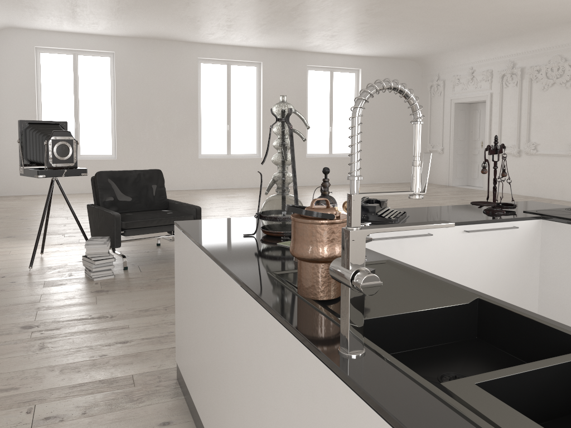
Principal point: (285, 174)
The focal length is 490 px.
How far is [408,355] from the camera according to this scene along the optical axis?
129 centimetres

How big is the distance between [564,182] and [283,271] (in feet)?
37.0

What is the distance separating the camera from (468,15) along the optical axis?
9.79 m

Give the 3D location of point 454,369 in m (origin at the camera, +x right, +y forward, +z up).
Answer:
(0.42, 1.22, -0.48)

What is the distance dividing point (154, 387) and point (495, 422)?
225cm

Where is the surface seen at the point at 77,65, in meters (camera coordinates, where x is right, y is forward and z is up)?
(-5.02, 11.87, 2.63)

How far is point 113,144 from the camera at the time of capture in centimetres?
1230

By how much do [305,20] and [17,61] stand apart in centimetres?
666

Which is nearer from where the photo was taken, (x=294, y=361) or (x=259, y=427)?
(x=294, y=361)

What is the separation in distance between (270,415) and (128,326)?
2.46 m

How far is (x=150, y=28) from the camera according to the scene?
11096mm

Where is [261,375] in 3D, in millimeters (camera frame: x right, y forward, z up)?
(-69, 1405, -573)

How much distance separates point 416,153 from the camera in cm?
107

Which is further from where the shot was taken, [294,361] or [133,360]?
[133,360]

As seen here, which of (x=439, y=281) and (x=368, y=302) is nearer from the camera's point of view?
(x=368, y=302)

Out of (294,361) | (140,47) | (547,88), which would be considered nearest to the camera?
(294,361)

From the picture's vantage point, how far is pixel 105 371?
2.83 meters

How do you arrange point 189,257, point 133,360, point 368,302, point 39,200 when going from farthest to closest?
point 39,200 > point 133,360 > point 189,257 > point 368,302

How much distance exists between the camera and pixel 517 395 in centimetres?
98

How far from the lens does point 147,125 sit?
12.5 m

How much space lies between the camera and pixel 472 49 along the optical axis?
13.2 meters

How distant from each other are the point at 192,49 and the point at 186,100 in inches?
52.5

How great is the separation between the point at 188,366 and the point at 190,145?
35.5ft
